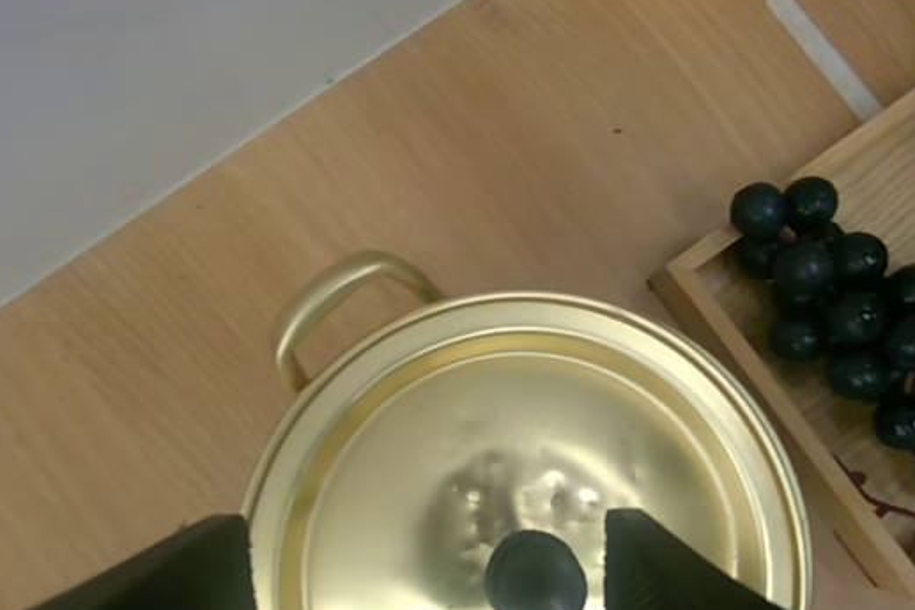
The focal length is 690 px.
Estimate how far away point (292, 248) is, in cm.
28.7
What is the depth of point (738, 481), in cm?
21.3
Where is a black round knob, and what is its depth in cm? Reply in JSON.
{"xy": [535, 577], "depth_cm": 17.7}
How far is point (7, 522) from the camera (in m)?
0.27
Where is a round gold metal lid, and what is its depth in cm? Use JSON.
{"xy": [487, 418], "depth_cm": 20.7}
